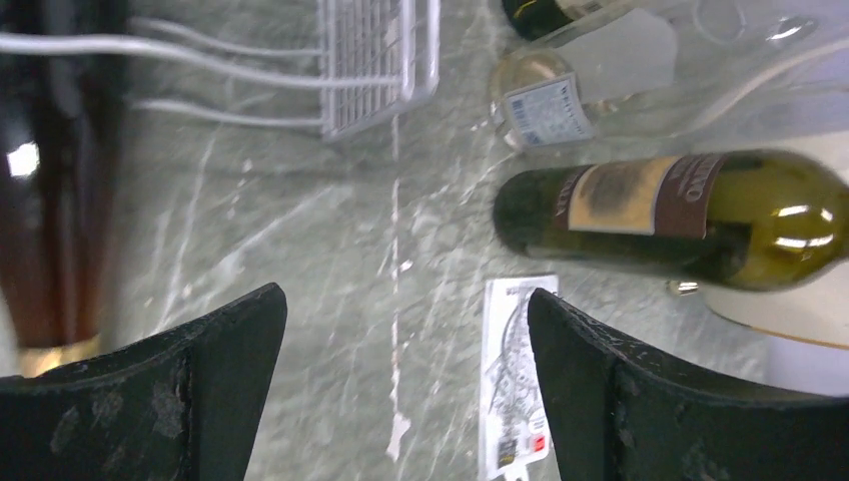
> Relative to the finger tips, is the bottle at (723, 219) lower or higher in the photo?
higher
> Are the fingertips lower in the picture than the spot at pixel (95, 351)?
no
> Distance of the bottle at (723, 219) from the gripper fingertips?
16.1 cm
